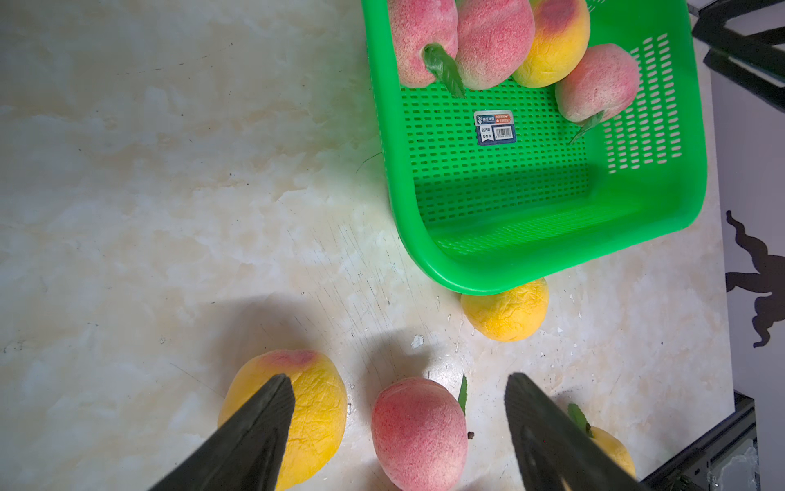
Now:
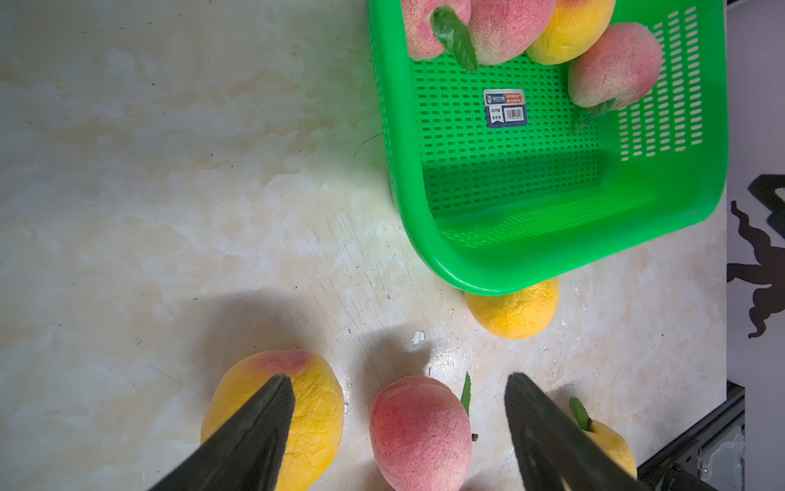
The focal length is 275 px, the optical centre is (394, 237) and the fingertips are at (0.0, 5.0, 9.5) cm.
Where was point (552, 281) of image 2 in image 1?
[540, 285]
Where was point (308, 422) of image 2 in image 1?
[314, 411]
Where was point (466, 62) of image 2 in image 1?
[454, 88]
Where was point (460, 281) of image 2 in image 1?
[450, 282]
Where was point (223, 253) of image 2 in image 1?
[238, 261]
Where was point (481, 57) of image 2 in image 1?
[470, 83]
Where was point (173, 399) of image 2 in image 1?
[191, 395]
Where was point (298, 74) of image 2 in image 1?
[306, 103]
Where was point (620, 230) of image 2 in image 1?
[603, 237]
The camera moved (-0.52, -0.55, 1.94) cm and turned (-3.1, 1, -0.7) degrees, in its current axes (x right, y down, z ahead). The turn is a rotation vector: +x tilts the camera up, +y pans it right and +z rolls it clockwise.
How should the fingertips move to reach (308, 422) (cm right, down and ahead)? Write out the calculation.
In image 1: (314, 411)
Lens distortion: small
With the camera's turn undone = (314, 411) rotated by (3.1, -1, 0.7) degrees = (309, 391)
Parallax in y = 391 - 422 = -31 px
Pixels from centre = 391 - 237 = 154 px
Depth = (focal length * move down - pixels from centre * move ahead) / parallax = (275 * (-0.55) - 154 * 1.94) / (-31) = (-151.25 - 298.76) / (-31) = -450.01 / (-31) = 14.5 cm
Right of the camera ≈ -4.6 cm
Down from the camera ≈ 9.2 cm
Offset = (right, down, depth) - fingertips = (-4.6, 9.2, 14.5) - (0.0, 5.0, 9.5) = (-4.6, 4.2, 5.0) cm
If I closed now, would that point be between the fingertips? no
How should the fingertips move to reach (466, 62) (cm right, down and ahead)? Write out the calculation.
In image 1: (454, 88)
Lens distortion: small
With the camera's turn undone = (454, 88) rotated by (3.1, -1, 0.7) degrees = (453, 70)
Parallax in x = 453 - 466 = -13 px
Pixels from centre = 453 - 394 = 59 px
Depth = (focal length * move right - pixels from centre * move ahead) / parallax = (275 * (-0.52) - 59 * 1.94) / (-13) = (-143 - 114.46) / (-13) = -257.46 / (-13) = 19.8 cm
Right of the camera ≈ 5.2 cm
Down from the camera ≈ -11.8 cm
Offset = (right, down, depth) - fingertips = (5.2, -11.8, 19.8) - (0.0, 5.0, 9.5) = (5.2, -16.8, 10.3) cm
If I closed now, would that point be between the fingertips? no
